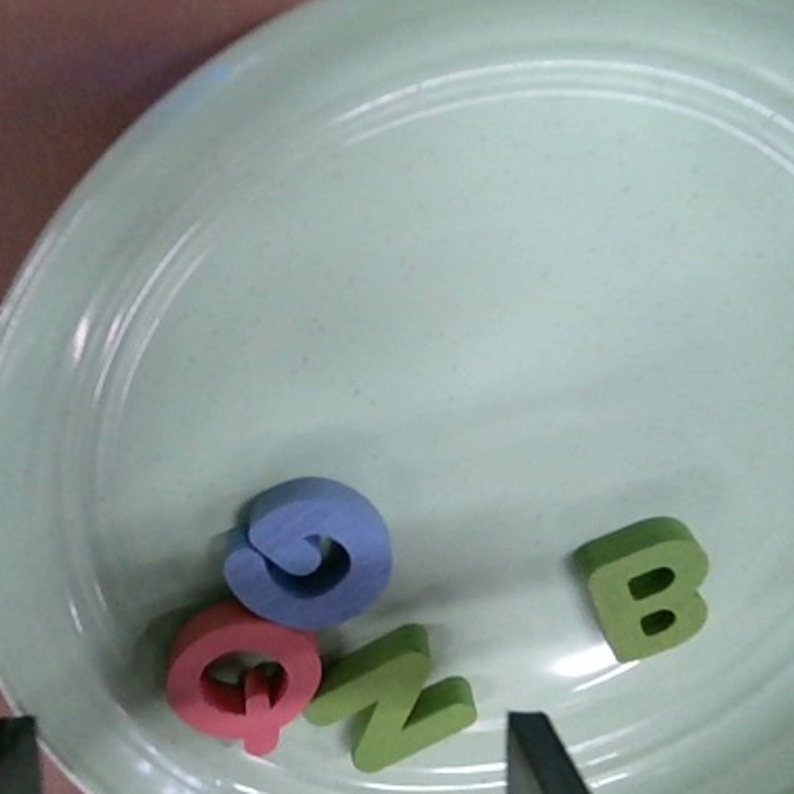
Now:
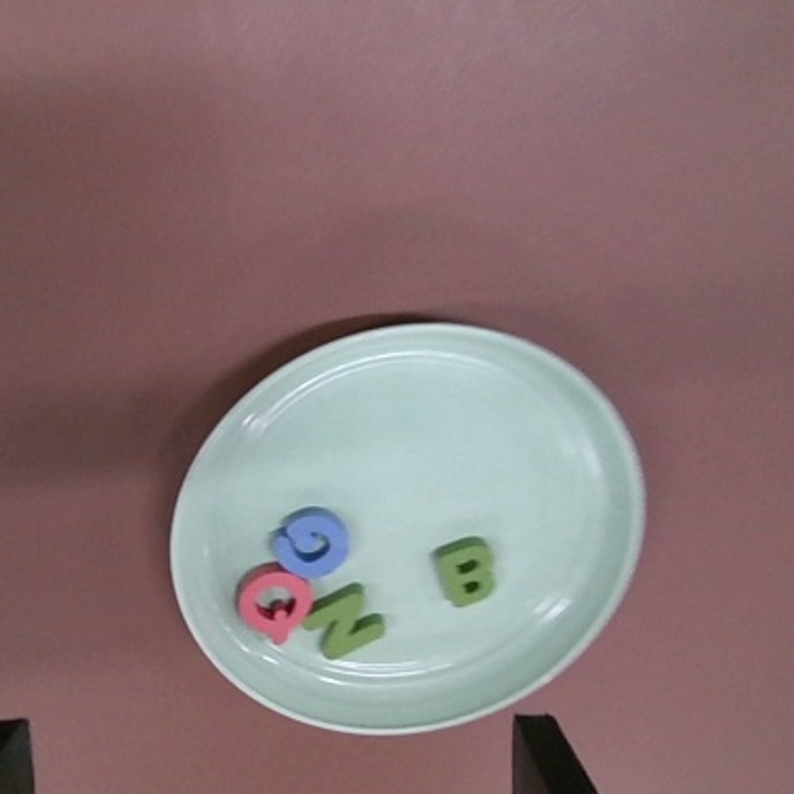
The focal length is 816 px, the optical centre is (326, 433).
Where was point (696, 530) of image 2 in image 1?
out of view
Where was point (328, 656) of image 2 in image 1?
[364, 767]
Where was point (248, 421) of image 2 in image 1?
[118, 282]
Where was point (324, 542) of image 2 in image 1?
[337, 554]
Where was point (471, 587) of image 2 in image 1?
[659, 621]
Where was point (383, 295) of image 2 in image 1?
out of view
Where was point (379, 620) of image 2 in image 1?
[463, 693]
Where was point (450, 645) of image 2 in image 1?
[608, 728]
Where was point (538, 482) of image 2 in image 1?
out of view
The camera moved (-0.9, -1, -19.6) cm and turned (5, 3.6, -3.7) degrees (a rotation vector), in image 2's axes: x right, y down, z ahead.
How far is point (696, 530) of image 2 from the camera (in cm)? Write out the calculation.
In image 1: out of view, so can't triangulate
Depth by eye ≈ 37.9 cm
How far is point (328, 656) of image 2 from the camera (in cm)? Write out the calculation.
In image 1: (364, 767)
Lens distortion: small
Without the rotation = (364, 767) rotated by (-5, -3.6, 3.7) degrees = (288, 854)
Parallax in y = 854 − 656 = 198 px
Pixels from centre = 854 − 433 = 421 px
Depth = (focal length × move down − pixels from centre × move ahead) / parallax = (816 × (-1) − 421 × (-19.6)) / 198 = (-816 − (-8251.6)) / 198 = 7435.6 / 198 = 37.6 cm
